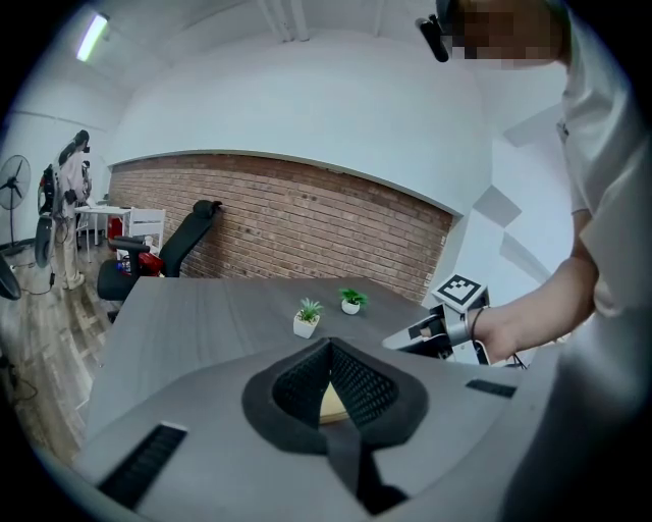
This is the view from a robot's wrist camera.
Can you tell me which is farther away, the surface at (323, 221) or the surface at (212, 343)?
The surface at (323, 221) is the farther one.

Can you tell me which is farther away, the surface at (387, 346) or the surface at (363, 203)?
The surface at (363, 203) is the farther one.

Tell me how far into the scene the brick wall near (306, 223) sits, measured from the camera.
It's 109.4 cm away.

